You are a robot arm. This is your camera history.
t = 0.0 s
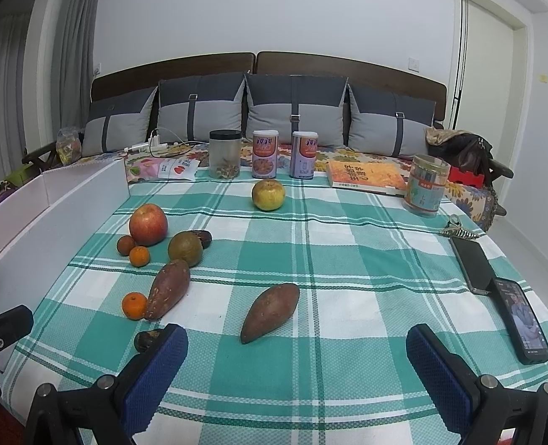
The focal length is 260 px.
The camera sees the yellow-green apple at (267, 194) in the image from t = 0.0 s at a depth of 468 millimetres.
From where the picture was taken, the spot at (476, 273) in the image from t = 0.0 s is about 320 millimetres away.
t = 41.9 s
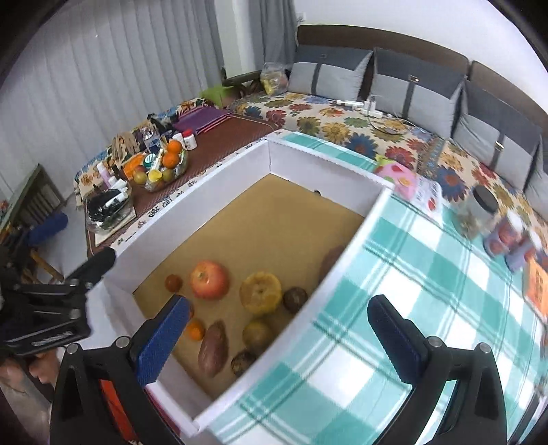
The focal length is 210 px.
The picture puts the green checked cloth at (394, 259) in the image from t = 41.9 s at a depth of 357 millimetres.
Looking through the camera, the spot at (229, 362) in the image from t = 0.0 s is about 214 millimetres away.
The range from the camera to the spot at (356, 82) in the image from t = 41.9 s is 994 millimetres.
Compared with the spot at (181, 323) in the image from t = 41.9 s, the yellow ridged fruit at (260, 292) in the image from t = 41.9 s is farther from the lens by 194 millimetres.
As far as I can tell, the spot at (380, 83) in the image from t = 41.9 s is 882 millimetres from the camera.
